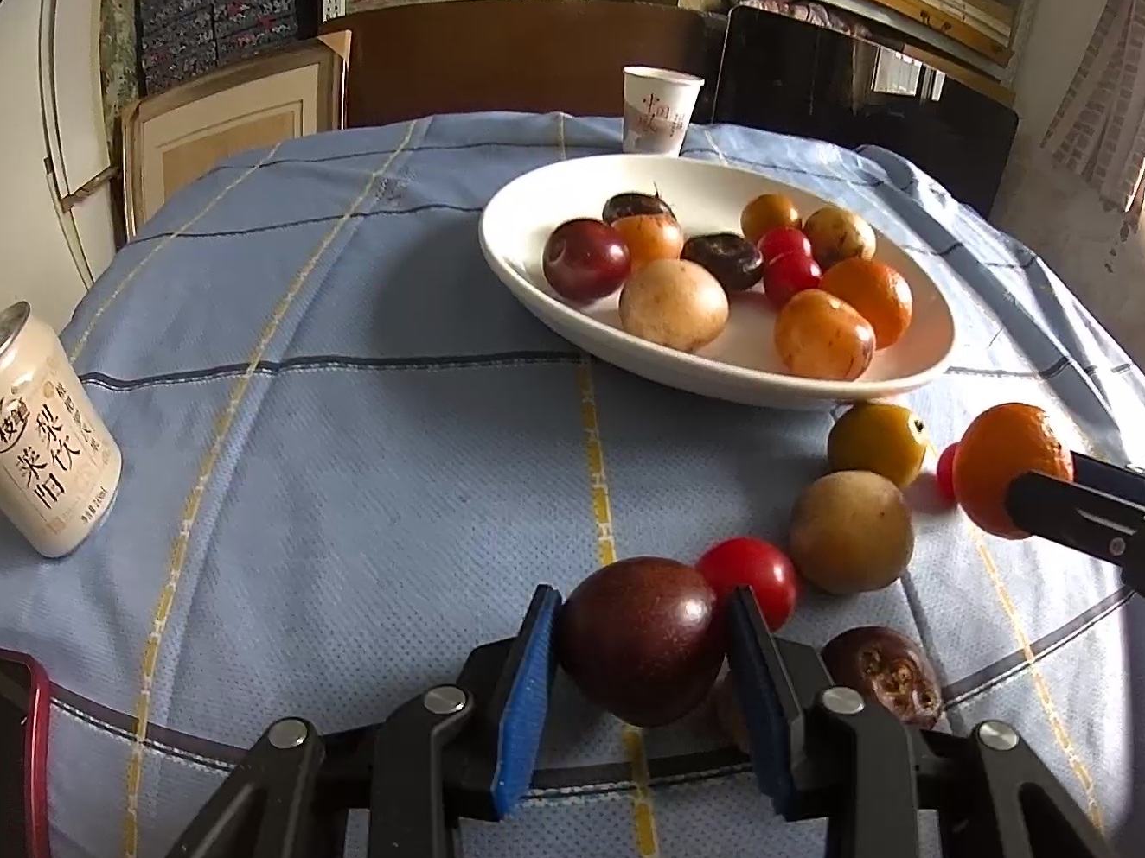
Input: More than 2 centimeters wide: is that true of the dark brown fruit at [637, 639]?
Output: yes
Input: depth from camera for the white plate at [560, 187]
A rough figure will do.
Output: ~29 centimeters
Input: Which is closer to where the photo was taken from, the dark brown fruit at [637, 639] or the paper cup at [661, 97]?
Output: the dark brown fruit
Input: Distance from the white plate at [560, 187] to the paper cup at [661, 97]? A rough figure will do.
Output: ~18 centimeters
